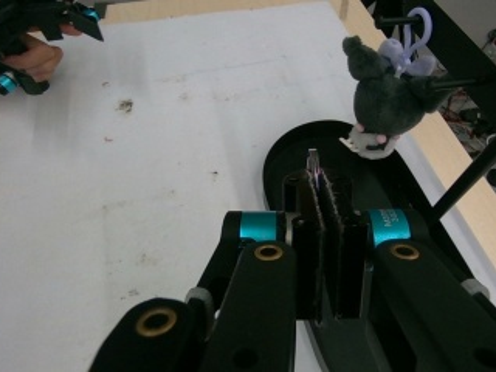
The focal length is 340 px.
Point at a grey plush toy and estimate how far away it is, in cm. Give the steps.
Position in the image: (396, 96)
Endpoints: (356, 97), (446, 98)
Size in pixels = sqrt((446 - 356)^2 + (98 - 97)^2) = 90 px
True size: about 7.2 cm
Distance from the camera = focal length * true size / size in pixels = 340 * 7.2 / 90 = 27.2 cm
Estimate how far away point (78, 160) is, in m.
0.38
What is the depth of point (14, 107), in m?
0.41
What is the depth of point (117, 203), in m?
0.35
